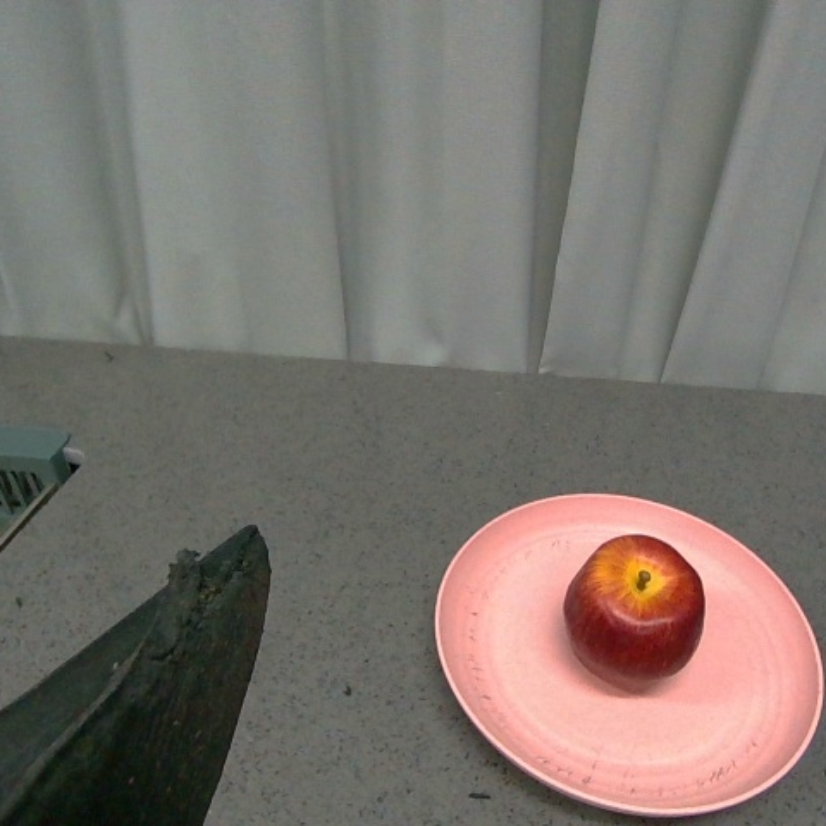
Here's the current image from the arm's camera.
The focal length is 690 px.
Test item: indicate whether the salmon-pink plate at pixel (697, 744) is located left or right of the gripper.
right
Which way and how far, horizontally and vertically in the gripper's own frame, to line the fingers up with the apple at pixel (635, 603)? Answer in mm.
right by 72 mm, then down by 202 mm
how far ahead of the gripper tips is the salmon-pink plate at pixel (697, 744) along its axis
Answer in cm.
15.6 cm
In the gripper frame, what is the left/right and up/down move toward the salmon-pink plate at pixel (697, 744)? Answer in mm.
right by 107 mm, then down by 271 mm
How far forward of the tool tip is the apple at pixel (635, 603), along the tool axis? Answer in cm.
19.3 cm
